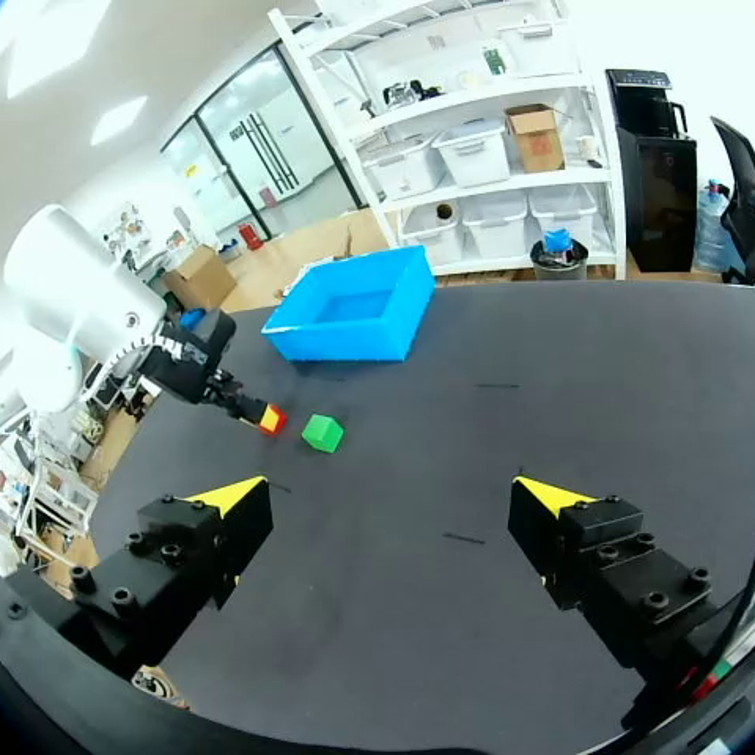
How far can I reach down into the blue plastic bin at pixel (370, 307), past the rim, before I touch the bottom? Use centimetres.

7

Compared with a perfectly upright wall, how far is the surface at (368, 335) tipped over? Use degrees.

1

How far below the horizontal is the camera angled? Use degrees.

42

